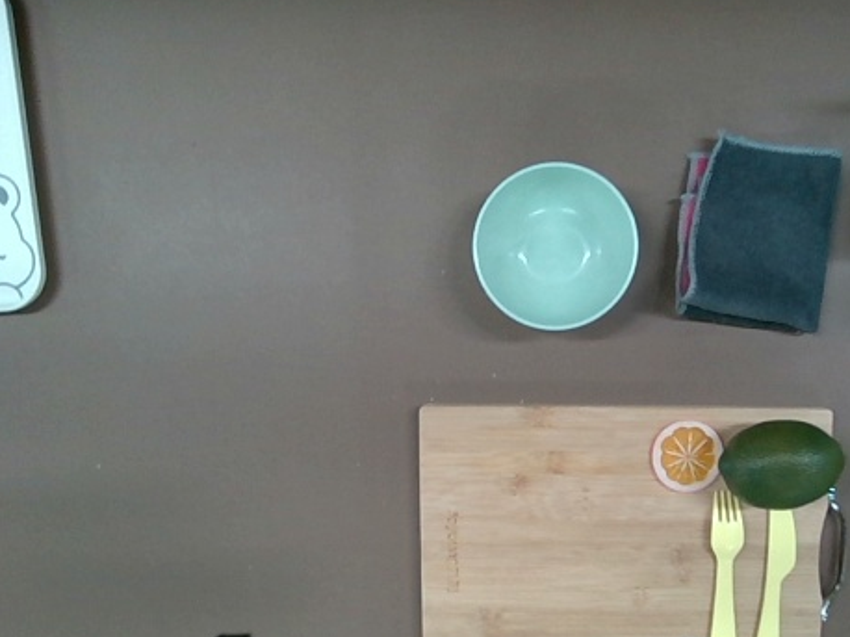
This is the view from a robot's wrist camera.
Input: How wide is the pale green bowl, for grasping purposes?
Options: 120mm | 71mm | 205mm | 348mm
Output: 120mm
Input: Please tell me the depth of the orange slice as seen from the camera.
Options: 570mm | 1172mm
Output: 570mm
